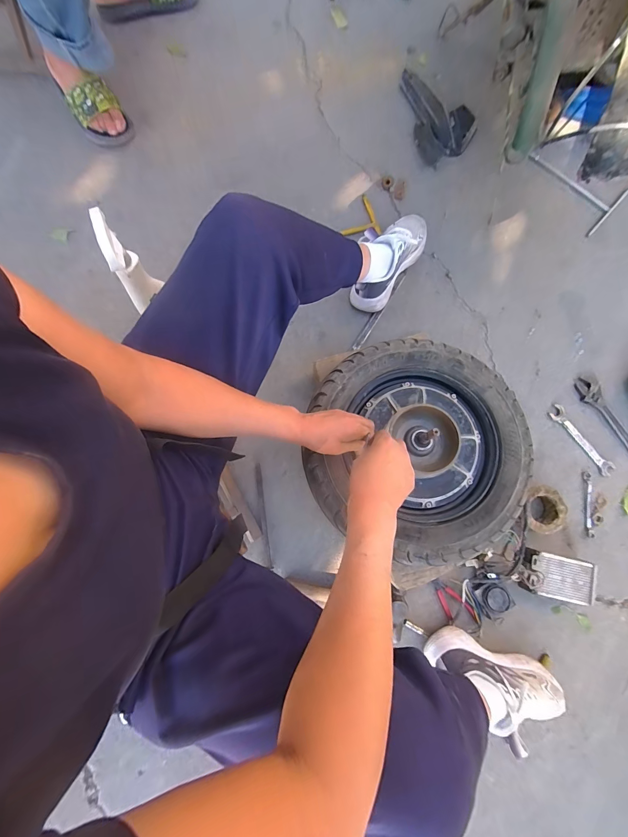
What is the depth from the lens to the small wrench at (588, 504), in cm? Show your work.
Opposite edges: (587, 470), (590, 538)
Real span across the view: about 14.8 cm
Apparent span = sqrt((590 - 587)^2 + (538 - 470)^2) = 68 px
Focal length: about 320 px
Depth = focal length * real span / apparent span = 320 * 14.8 / 68 = 69.6 cm
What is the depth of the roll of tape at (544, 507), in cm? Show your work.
Opposite edges: (545, 485), (545, 534)
Real span across the view: about 10.5 cm
Apparent span = 534 - 485 = 49 px
Depth = focal length * real span / apparent span = 320 * 10.5 / 49 = 68.6 cm
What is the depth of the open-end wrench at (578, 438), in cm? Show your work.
Opposite edges: (550, 406), (611, 474)
Real span across the view: about 20.5 cm
Apparent span = sqrt((611 - 550)^2 + (474 - 406)^2) = 91 px
Depth = focal length * real span / apparent span = 320 * 20.5 / 91 = 72.1 cm
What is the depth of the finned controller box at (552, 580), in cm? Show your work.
Opposite edges: (518, 570), (595, 588)
Real span across the view: about 16.0 cm
Apparent span = sqrt((595 - 518)^2 + (588 - 570)^2) = 79 px
Depth = focal length * real span / apparent span = 320 * 16.0 / 79 = 64.8 cm
